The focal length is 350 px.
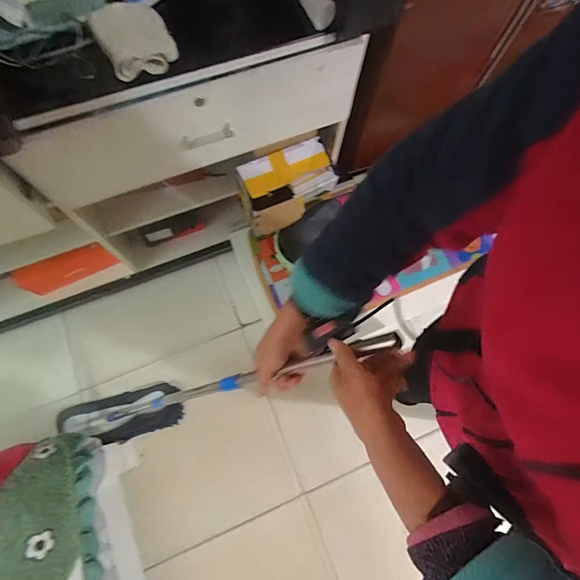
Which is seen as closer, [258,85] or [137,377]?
[258,85]

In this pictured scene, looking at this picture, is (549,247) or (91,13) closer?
(549,247)

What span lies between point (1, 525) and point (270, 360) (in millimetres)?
633

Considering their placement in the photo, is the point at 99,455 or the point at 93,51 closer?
the point at 93,51

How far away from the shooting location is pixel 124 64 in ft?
1.97

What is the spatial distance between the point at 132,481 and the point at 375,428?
3.439ft

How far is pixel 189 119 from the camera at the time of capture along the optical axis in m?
0.69

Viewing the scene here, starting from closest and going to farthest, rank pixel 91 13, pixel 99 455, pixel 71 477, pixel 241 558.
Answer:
pixel 91 13 → pixel 71 477 → pixel 99 455 → pixel 241 558

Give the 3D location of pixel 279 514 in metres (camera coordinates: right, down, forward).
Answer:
(-0.036, 0.753, 1.175)

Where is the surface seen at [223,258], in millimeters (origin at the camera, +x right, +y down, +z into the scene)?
(-247, -118, 1297)

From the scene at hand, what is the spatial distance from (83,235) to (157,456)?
0.74 metres

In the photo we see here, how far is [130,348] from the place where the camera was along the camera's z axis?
1.29 m

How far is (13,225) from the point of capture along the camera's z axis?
749 millimetres

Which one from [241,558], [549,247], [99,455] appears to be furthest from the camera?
[241,558]

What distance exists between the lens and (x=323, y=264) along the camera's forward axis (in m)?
0.43

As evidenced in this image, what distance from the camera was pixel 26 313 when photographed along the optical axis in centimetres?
121.3

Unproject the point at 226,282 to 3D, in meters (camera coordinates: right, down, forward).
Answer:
(-0.239, -0.029, 1.315)

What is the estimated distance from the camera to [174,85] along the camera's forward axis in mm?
614

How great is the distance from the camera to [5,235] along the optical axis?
75.6cm

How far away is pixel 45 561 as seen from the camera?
0.66 m

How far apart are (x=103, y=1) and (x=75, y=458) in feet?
2.96

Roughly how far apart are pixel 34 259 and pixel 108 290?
0.870 ft

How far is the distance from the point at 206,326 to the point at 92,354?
16.00 inches
